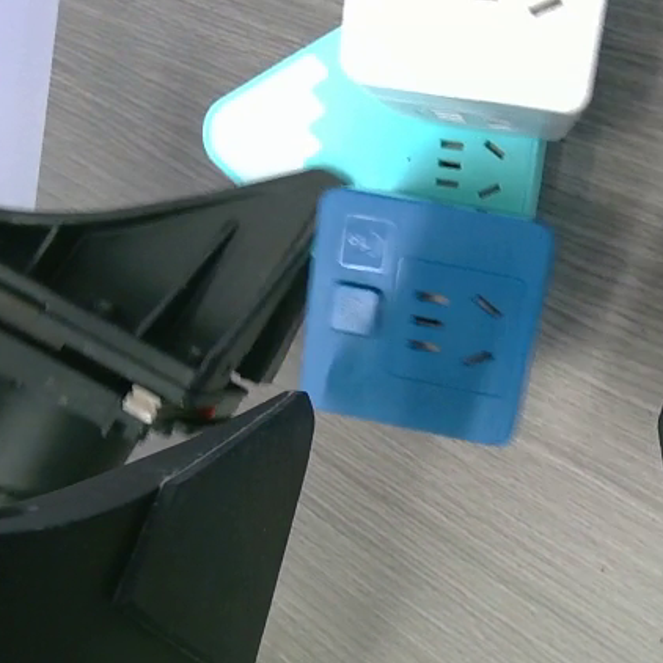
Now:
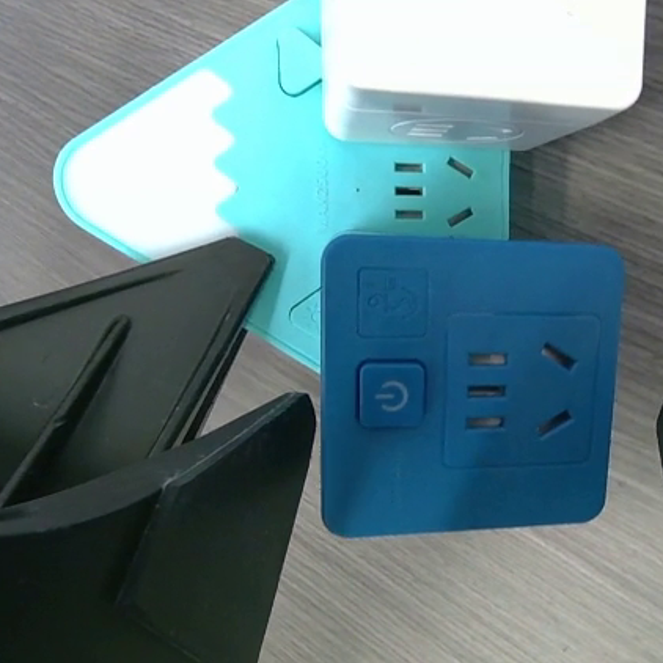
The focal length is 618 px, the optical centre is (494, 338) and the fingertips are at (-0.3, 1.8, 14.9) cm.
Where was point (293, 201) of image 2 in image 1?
[359, 162]
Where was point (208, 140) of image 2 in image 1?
[307, 109]
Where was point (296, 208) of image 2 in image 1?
[361, 167]
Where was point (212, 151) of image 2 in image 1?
[309, 118]
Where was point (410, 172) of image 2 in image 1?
[453, 149]
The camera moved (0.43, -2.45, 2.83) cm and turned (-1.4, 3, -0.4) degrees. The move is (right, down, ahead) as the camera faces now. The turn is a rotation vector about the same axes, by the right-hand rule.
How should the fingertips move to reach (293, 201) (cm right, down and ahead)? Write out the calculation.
In image 1: (359, 162)
Lens distortion: small
Corrected for the turn = (359, 162) rotated by (1.4, -3, 0.4) degrees = (325, 142)
Parallax in y = 142 - 201 = -59 px
Pixels from centre = 142 - 338 = -196 px
Depth = (focal length * move down - pixels from centre * move ahead) / parallax = (618 * (-2.45) - (-196) * 2.83) / (-59) = (-1514.1 - (-554.68)) / (-59) = -959.42 / (-59) = 16.3 cm
Right of the camera = (x - centre x) * depth / focal length = (293 - 494) * 16.3 / 618 = -5.3 cm
Down from the camera = (y - centre y) * depth / focal length = (201 - 338) * 16.3 / 618 = -3.6 cm
From the fingertips = (right, down, depth) - fingertips = (-5.3, -3.6, 16.3) - (-0.3, 1.8, 14.9) = (-5.0, -5.4, 1.4) cm
Between the fingers? no
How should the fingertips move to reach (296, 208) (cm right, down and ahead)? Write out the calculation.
In image 1: (361, 167)
Lens distortion: small
Corrected for the turn = (361, 167) rotated by (1.4, -3, 0.4) degrees = (327, 147)
Parallax in y = 147 - 208 = -61 px
Pixels from centre = 147 - 338 = -191 px
Depth = (focal length * move down - pixels from centre * move ahead) / parallax = (618 * (-2.45) - (-191) * 2.83) / (-61) = (-1514.1 - (-540.53)) / (-61) = -973.57 / (-61) = 16.0 cm
Right of the camera = (x - centre x) * depth / focal length = (296 - 494) * 16.0 / 618 = -5.1 cm
Down from the camera = (y - centre y) * depth / focal length = (208 - 338) * 16.0 / 618 = -3.4 cm
From the fingertips = (right, down, depth) - fingertips = (-5.1, -3.4, 16.0) - (-0.3, 1.8, 14.9) = (-4.8, -5.2, 1.1) cm
Between the fingers? no
